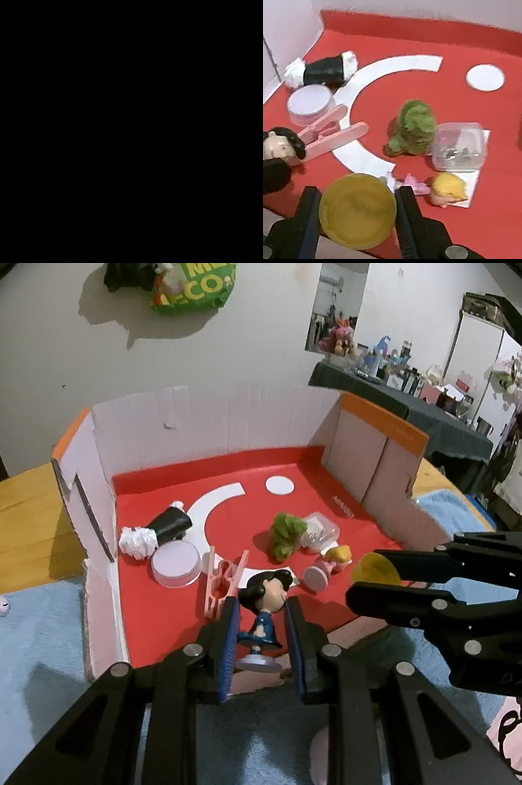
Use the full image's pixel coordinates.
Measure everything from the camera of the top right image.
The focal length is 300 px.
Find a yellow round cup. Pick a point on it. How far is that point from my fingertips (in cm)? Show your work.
Where the fingertips would meet: pixel (357, 202), depth: about 12.9 cm
Yellow round cup: pixel (358, 216), depth: about 11.3 cm
Forward = object depth - fingertip depth = 11.3 - 12.9 = -1.6 cm
Right of the fingertips: about 0.0 cm
Down from the fingertips: about 0.1 cm
Straight-line distance = sqrt(forward^2 + right^2 + down^2) = sqrt((-1.6)^2 + 0.0^2 + 0.1^2) = 1.6 cm
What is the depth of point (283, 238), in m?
0.088
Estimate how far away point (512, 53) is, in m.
0.240
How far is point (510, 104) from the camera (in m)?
0.212
